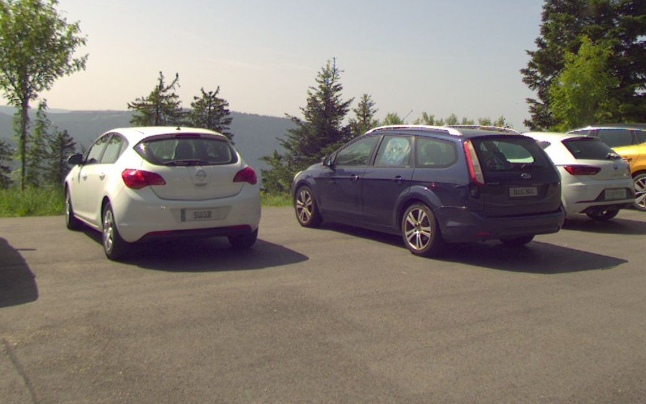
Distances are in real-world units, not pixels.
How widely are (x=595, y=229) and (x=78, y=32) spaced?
33.0ft

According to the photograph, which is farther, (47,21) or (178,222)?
(47,21)

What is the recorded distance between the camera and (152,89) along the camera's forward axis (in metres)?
71.3

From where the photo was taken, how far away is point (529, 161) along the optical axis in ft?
26.1

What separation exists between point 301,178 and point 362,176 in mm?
1649

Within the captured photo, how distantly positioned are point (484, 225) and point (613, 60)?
2022 cm

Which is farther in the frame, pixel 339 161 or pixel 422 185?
pixel 339 161

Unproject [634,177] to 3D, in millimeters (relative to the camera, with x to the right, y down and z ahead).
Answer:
(4842, -385, 10379)

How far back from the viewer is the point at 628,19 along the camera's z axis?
2402cm

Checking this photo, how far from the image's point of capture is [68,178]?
9361 mm

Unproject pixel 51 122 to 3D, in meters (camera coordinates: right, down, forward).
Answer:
(-5.72, -1.60, 13.36)

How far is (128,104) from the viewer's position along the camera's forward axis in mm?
69876

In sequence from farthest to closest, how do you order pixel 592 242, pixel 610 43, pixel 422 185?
pixel 610 43 → pixel 592 242 → pixel 422 185

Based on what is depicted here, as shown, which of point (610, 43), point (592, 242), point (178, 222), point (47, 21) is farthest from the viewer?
point (610, 43)

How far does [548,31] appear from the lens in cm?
2632

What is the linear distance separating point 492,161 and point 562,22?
20059 millimetres

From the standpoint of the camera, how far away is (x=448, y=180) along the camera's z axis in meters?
7.46

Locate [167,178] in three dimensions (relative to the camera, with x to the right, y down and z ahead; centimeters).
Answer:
(-170, -24, 700)

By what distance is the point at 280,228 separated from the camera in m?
9.67

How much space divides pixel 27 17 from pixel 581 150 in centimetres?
1051

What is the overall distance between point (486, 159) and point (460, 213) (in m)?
0.65

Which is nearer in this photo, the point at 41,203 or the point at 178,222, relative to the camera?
the point at 178,222

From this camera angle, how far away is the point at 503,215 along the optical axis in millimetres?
7252
